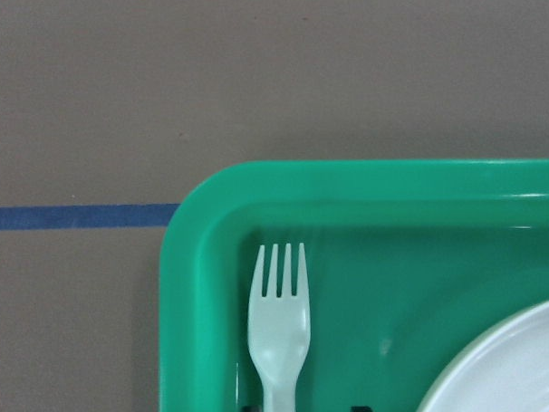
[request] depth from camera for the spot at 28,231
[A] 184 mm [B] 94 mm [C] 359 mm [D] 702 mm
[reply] A
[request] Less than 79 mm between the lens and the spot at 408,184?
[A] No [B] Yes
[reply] A
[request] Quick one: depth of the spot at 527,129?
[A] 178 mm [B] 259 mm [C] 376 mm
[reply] A
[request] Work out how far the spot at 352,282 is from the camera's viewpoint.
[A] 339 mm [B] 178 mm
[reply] B
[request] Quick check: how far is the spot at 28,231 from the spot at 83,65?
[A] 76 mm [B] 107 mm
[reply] A
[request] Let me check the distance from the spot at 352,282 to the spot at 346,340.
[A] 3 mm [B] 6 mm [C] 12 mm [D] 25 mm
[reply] D
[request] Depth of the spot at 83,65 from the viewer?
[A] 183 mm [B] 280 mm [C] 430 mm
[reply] A
